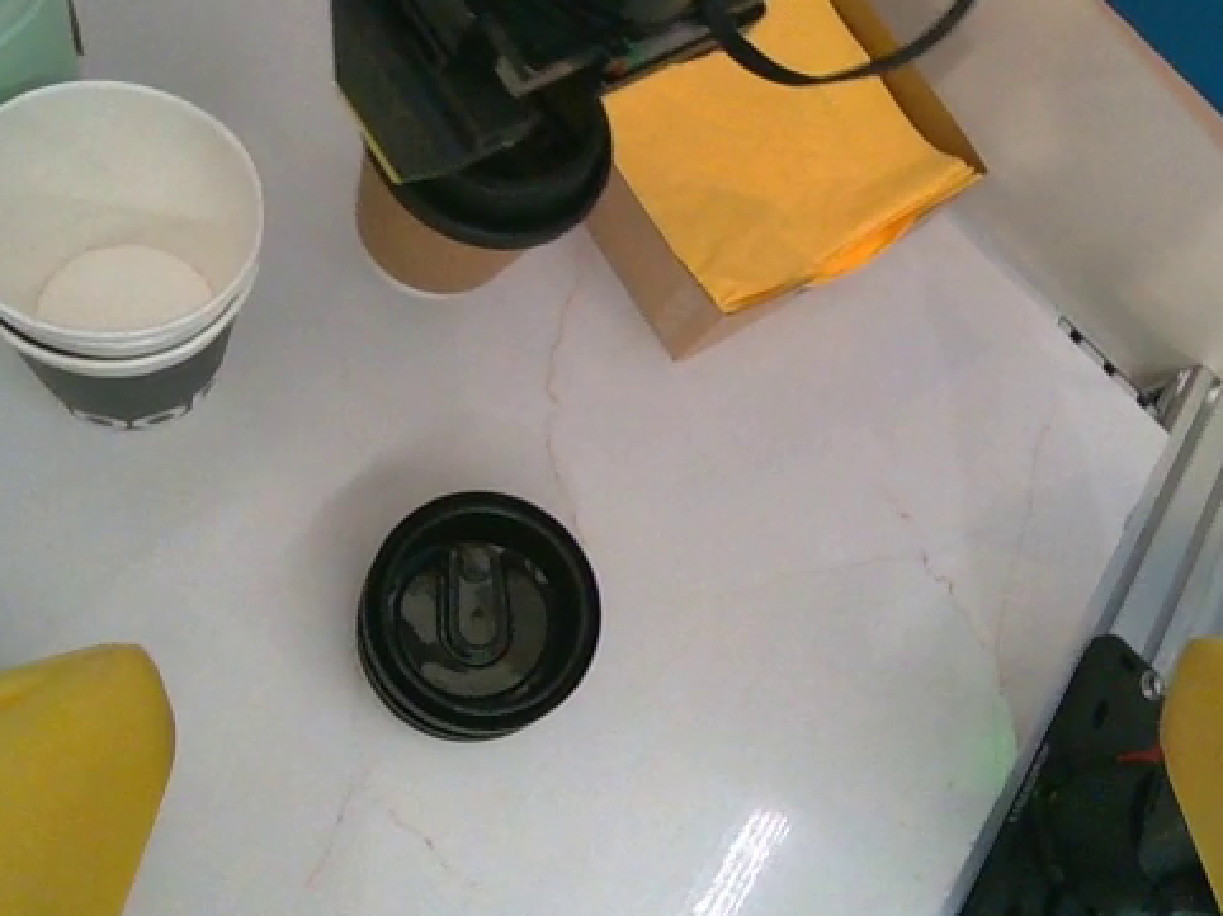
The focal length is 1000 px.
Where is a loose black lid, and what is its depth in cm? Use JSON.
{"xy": [480, 612], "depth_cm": 38.6}
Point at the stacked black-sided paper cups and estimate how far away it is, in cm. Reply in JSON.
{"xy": [102, 262], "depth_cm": 36.2}
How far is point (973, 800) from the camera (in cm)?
46.3
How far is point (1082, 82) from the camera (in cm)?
57.9
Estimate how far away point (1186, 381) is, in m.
0.639
